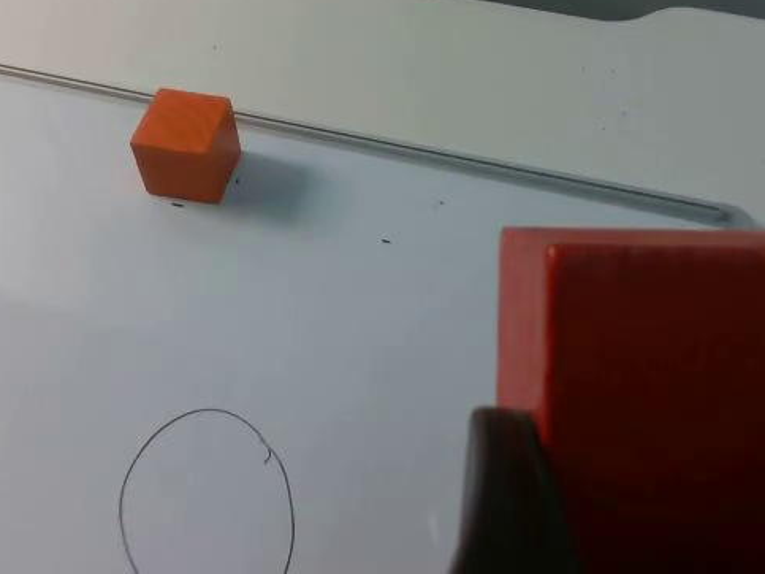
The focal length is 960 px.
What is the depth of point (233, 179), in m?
0.64
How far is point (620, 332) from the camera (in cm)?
10.3
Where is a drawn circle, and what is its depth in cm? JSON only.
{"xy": [203, 498], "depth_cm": 51.0}
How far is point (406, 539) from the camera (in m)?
0.49
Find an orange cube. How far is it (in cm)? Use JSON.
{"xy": [186, 146], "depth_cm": 58.6}
